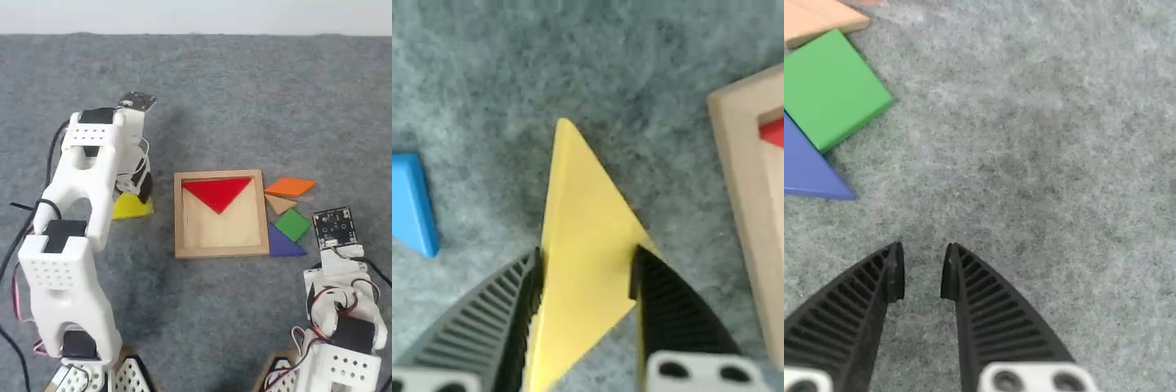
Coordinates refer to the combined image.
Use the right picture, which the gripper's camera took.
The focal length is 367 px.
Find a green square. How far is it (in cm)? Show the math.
Pixel: (824, 86)
Edge pixels: (796, 50), (859, 127)
Span in pixels = √((859 − 796)² + (127 − 50)²) = 99 px
True span ≈ 3.7 cm
Distance from the camera = focal length × true span / span in pixels = 367 × 3.7 / 99 = 13.7 cm
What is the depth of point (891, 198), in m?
0.147
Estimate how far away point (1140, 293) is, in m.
0.168
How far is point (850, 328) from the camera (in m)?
0.089
